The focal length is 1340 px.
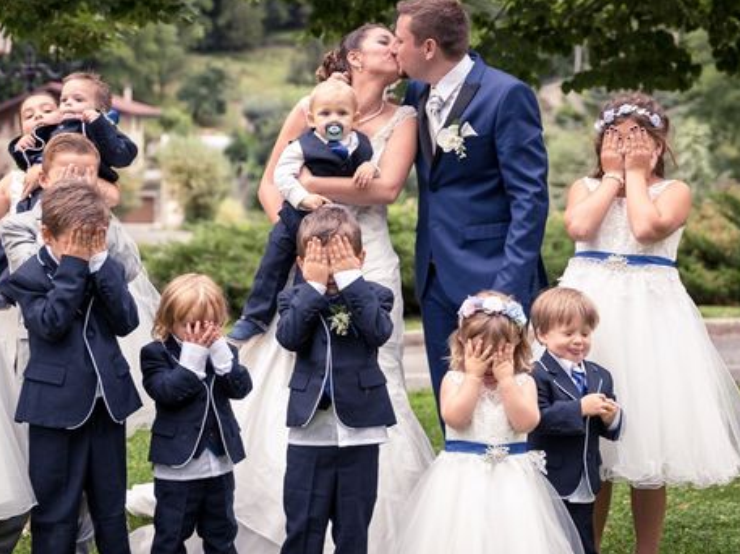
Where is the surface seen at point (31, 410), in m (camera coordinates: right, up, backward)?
(-1.26, -0.50, -4.93)

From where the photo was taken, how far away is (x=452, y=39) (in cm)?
547

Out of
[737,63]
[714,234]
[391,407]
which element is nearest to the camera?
[391,407]

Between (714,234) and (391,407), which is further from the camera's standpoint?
(714,234)

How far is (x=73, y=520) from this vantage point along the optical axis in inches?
200

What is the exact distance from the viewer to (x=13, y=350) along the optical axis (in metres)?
5.83

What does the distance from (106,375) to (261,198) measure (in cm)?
121

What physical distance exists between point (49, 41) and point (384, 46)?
21.1 ft

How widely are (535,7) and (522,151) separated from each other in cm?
498

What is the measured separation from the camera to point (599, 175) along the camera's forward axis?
5698mm

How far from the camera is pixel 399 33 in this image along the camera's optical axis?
18.1 feet

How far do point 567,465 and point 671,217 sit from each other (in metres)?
1.07

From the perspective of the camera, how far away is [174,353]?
17.3 ft

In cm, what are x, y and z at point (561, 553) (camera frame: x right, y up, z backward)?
(69, -100, -488)

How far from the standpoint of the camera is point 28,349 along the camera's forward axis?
5.48 m

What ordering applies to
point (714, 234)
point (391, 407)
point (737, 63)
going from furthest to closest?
point (714, 234), point (737, 63), point (391, 407)

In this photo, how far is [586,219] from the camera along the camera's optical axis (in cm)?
547

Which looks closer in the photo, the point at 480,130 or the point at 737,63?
the point at 480,130

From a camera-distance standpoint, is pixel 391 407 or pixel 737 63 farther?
pixel 737 63

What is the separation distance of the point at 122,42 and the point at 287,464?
28.8 ft

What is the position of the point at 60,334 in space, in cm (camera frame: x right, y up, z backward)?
(-114, -21, -491)

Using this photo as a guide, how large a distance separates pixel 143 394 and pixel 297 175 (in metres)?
1.39

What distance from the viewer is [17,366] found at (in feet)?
18.5
